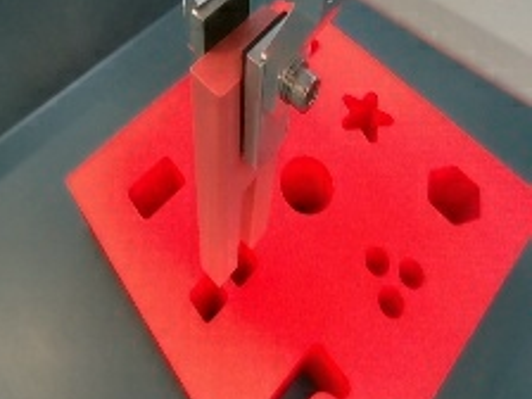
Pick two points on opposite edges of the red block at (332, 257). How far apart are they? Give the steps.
Real span ≈ 23.3 cm
Edges: (167, 355), (494, 162)
Span in the image = √((494 − 167)² + (355 − 162)²) = 380 px
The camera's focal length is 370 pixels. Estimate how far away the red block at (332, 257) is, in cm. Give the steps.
Depth = focal length × real span ÷ span in the image = 370 × 23.3 ÷ 380 = 22.7 cm
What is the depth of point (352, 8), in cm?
39.4
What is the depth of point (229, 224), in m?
0.168
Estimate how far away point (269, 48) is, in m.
0.112
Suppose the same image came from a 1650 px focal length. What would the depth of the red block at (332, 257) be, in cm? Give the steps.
Depth = focal length × real span ÷ span in the image = 1650 × 23.3 ÷ 380 = 101.2 cm
